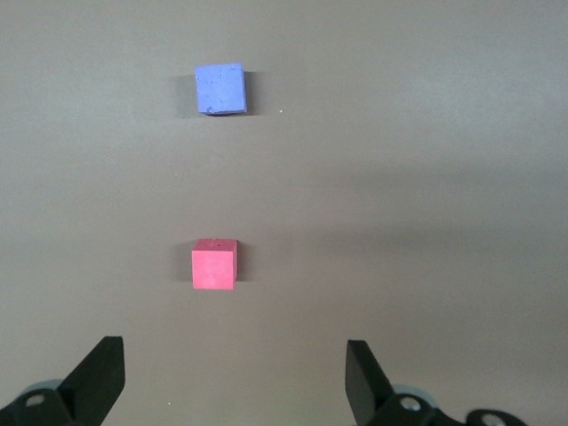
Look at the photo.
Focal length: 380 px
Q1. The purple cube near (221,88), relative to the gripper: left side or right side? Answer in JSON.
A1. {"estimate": "left"}

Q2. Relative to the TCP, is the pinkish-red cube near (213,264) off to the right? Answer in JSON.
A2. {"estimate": false}

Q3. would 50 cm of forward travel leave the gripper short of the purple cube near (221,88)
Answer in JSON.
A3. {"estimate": false}

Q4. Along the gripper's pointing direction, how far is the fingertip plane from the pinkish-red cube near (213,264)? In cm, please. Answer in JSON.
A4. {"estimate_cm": 37.8}

